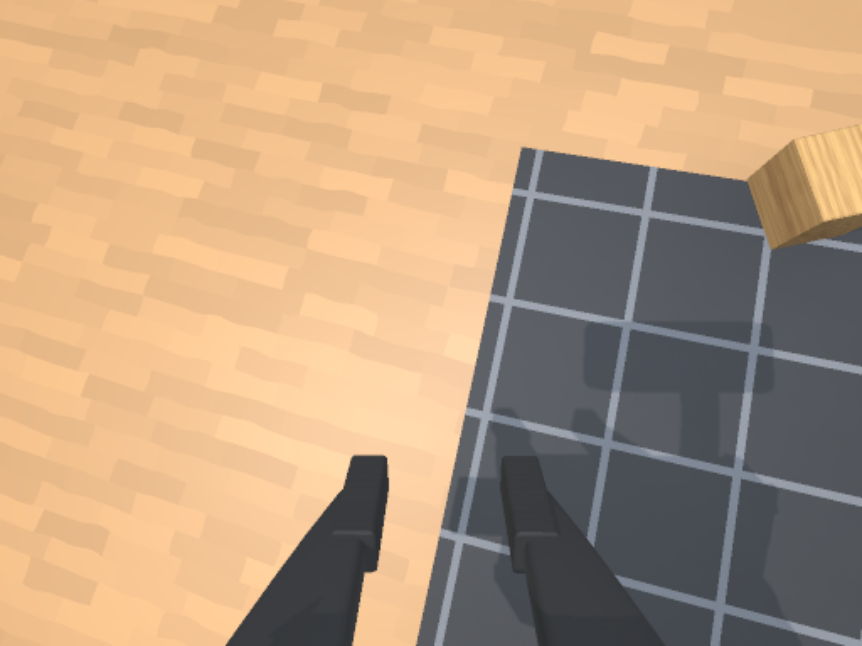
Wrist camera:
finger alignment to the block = Right 15.1 cm, then up 5.3 cm.
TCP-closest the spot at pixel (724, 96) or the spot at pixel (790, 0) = The spot at pixel (724, 96).
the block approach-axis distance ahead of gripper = 11.5 cm.
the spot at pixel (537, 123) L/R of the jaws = Right.
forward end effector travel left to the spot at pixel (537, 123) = 18.6 cm.
